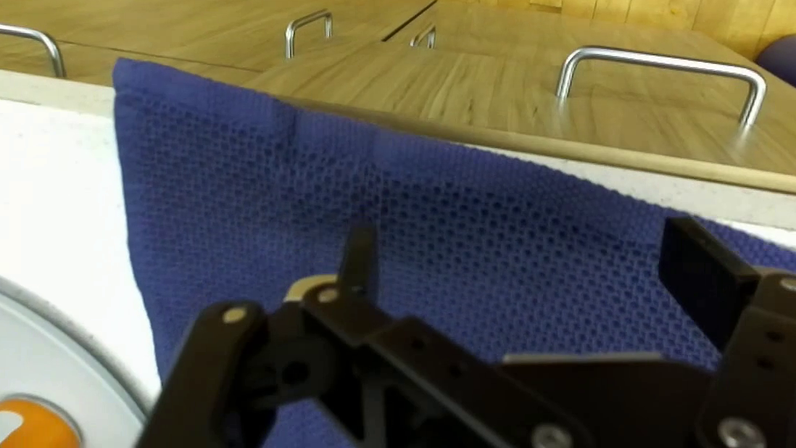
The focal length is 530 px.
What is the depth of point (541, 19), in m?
0.82
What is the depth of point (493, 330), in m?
0.23
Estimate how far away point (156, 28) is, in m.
0.52
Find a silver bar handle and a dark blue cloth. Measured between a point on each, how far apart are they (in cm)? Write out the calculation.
Silver bar handle: pixel (591, 51), depth ≈ 29.0 cm
Dark blue cloth: pixel (520, 246), depth ≈ 21.1 cm
Offset across the image ≈ 11.1 cm
Depth offset = 29.0 - 21.1 = 7.9 cm
Total distance = sqrt(offset across the image^2 + depth offset^2) = sqrt(11.1^2 + 7.9^2) = 13.6 cm
